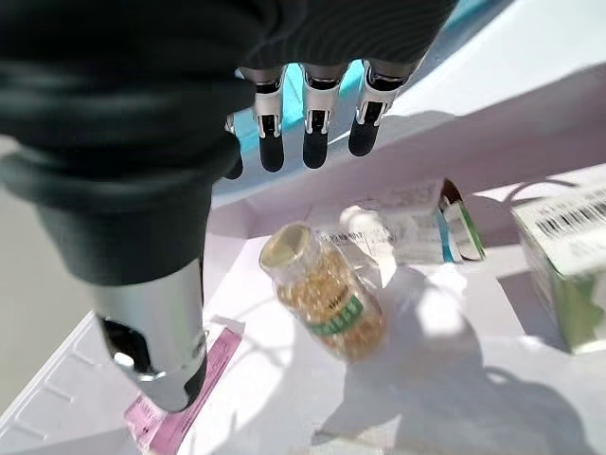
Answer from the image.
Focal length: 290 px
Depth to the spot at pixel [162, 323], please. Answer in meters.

About 0.069 m

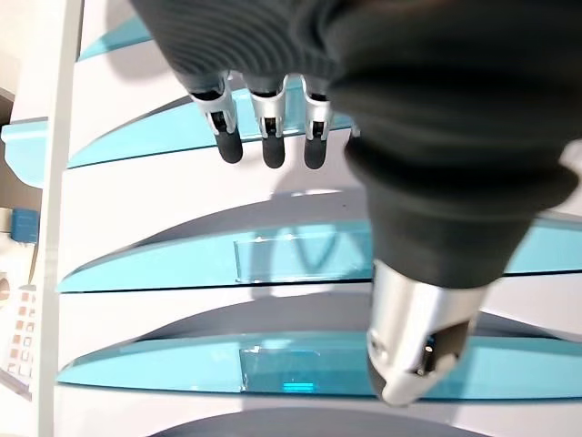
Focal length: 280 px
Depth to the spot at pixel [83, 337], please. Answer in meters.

About 0.202 m

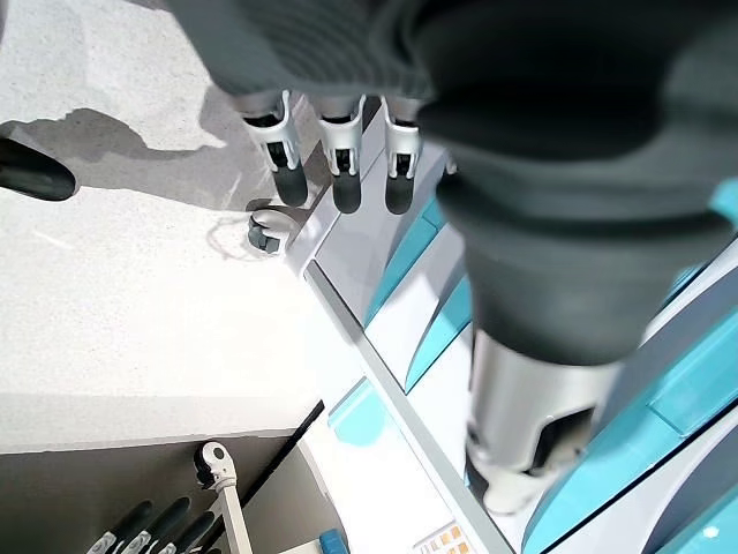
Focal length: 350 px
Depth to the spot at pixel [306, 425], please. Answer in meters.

About 1.434 m

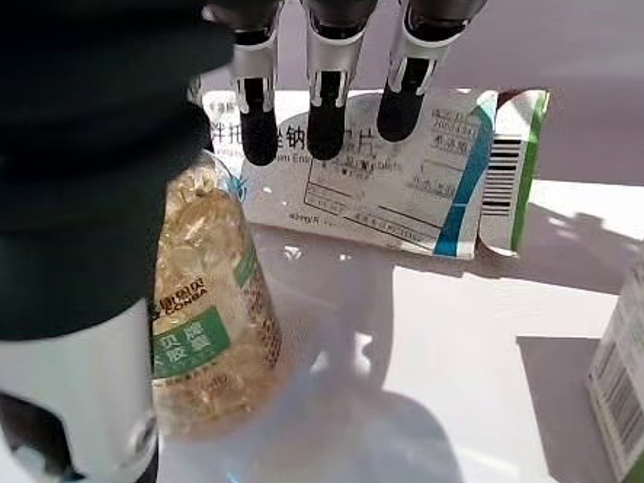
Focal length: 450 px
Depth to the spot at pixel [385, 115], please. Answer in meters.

About 0.141 m

